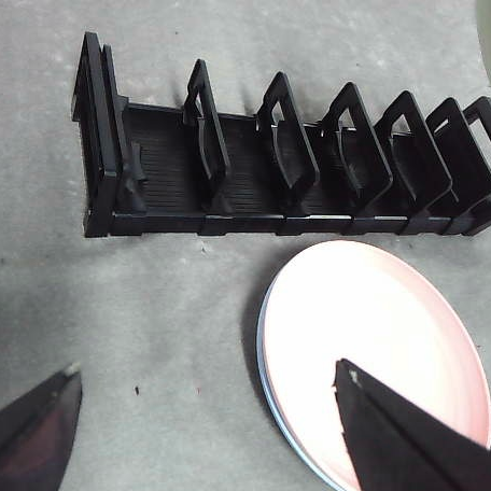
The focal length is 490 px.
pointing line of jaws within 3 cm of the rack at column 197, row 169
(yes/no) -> Yes
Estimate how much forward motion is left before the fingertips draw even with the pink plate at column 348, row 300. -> 27.2 cm
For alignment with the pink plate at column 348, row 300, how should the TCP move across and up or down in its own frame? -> 11.7 cm right, 10.8 cm down
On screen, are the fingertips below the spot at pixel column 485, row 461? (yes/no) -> No
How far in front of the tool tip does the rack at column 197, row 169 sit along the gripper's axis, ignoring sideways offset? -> 29.7 cm
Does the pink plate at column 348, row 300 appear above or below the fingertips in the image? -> Above
